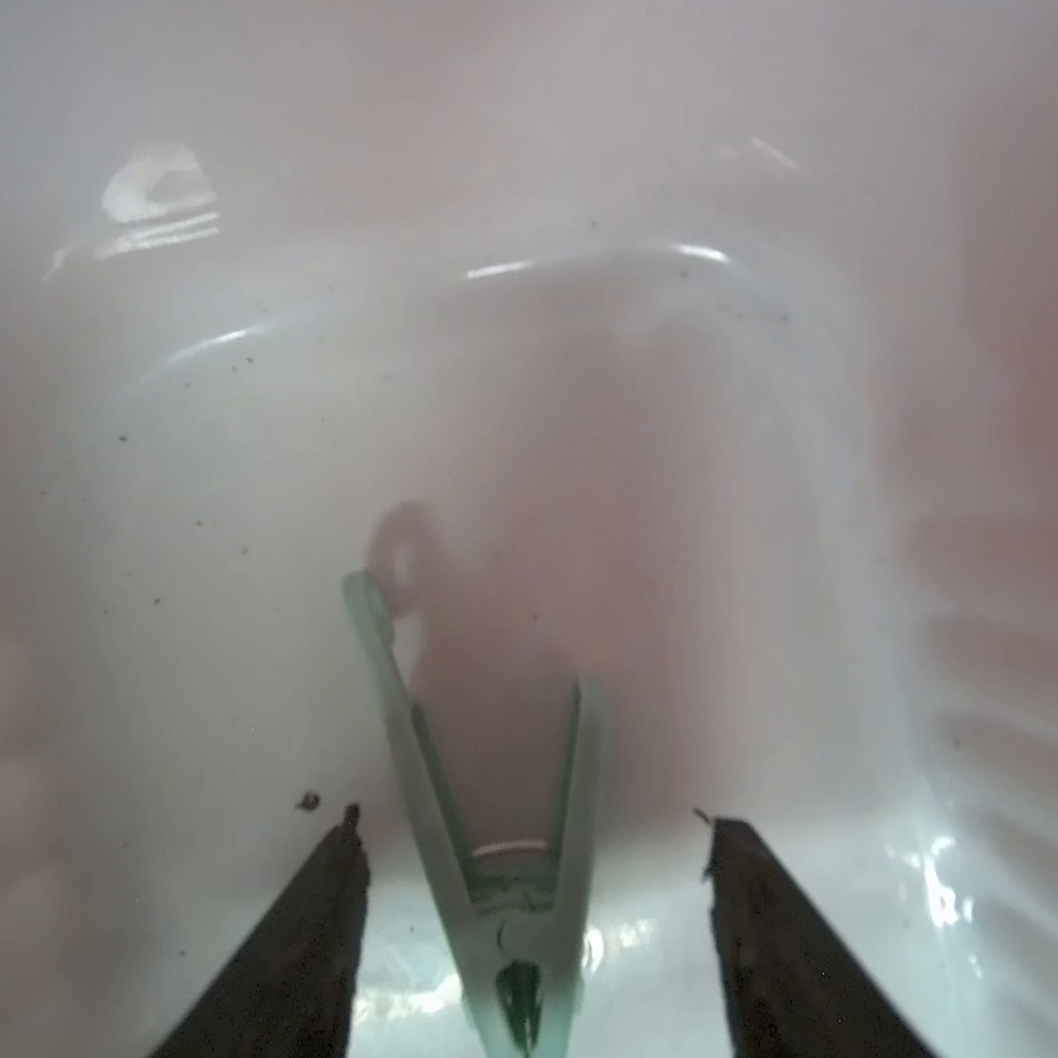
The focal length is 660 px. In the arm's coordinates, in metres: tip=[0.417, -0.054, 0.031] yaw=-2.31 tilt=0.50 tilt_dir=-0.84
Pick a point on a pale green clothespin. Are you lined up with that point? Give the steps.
Pale green clothespin: pixel (417, 730)
Going straight down, the gripper lands at: (530, 823)
Gap right in the image: about -0.018 m
Gap up in the image: about 0.016 m
Image right, in the arm's axes = (cos(yaw), sin(yaw)) = (cos(-2.31), sin(-2.31)) = (-0.674, -0.739)
Image up, in the arm's axes = (-sin(yaw), cos(yaw)) = (0.739, -0.674)
Move = gap right * image right + gap up * image up = -0.018 * (-0.674, -0.739) + 0.016 * (0.739, -0.674) = (0.024, 0.003) m
Goal = tip + move = (0.417, -0.054) + (0.024, 0.003) = (0.441, -0.051) m
Distance to move = sqrt(0.024^2 + 0.003^2) = 0.024 m
Lined up (within 0.02 m)? 0.024 >= 0.02, so no
